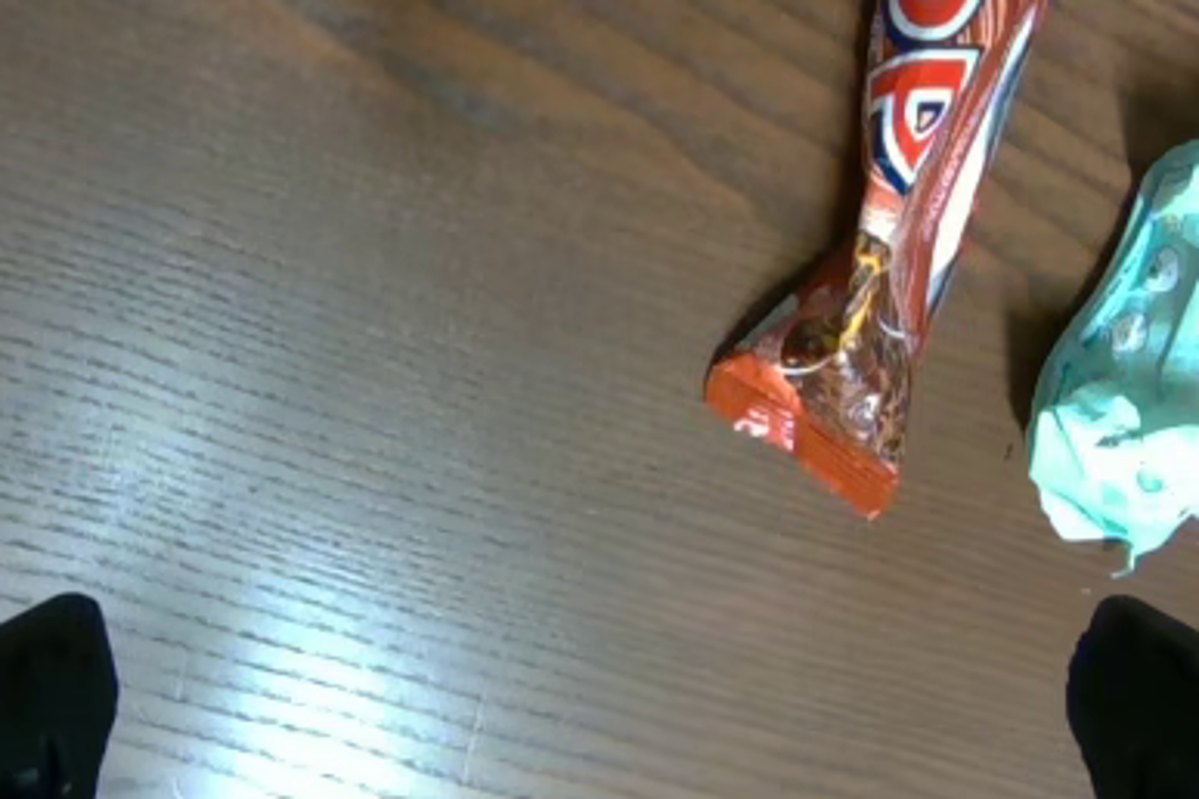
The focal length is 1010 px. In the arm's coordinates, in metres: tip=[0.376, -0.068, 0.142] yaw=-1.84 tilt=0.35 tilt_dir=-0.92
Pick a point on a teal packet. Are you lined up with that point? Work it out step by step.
Teal packet: pixel (1163, 370)
Where the gripper would land: (449, 326)
Offset right in the image: about 0.168 m
Offset up in the image: about -0.009 m
Image right, in the arm's axes = (cos(yaw), sin(yaw)) = (cos(-1.84), sin(-1.84)) = (-0.266, -0.964)
Image up, in the arm's axes = (-sin(yaw), cos(yaw)) = (0.964, -0.266)
Move = offset right * image right + offset up * image up = 0.168 * (-0.266, -0.964) + (-0.009) * (0.964, -0.266) = (-0.053, -0.160) m
Goal = tip + move = (0.376, -0.068) + (-0.053, -0.160) = (0.323, -0.228) m
Distance to move = sqrt((-0.053)^2 + (-0.160)^2) = 0.169 m
Lined up (within 0.02 m)? 0.169 >= 0.02, so no
